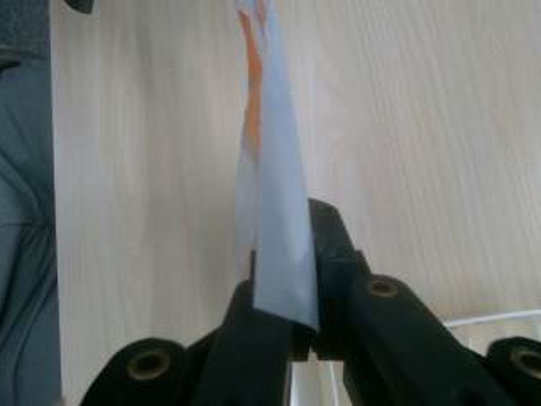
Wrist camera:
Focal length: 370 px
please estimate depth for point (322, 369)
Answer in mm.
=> 303
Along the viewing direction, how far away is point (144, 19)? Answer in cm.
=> 34.3
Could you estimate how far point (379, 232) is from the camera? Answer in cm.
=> 32.9
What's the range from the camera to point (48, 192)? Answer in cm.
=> 36.6
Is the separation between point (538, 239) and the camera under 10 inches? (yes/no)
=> No
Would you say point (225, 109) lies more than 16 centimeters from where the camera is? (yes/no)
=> Yes
